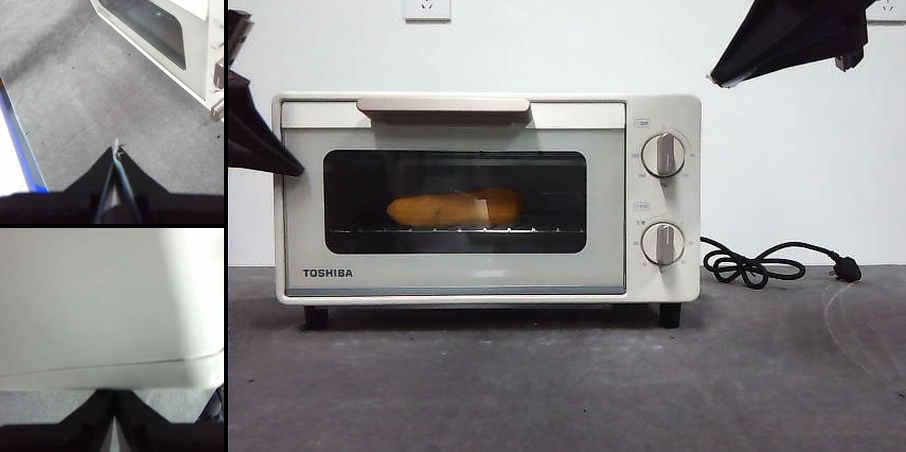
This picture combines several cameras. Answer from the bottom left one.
Input: How far is the cream wall at pixel x=100, y=302 from me, looking through this camera, in inches?
Output: Around 3.6 inches.
Input: Depth-wise, the spot at x=13, y=308 or the spot at x=166, y=251: which comes first?
Output: The spot at x=166, y=251.
Input: Looking at this photo, what's the depth of the spot at x=21, y=440, in inches?
Output: Around 2.1 inches.
Input: Estimate the distance that separates the cream wall at pixel x=100, y=302 and the spot at x=21, y=440. [inches]
Output: Around 2.4 inches.
Input: How far from the camera would you say the spot at x=116, y=442 is, in inches?
Output: Around 13.0 inches.
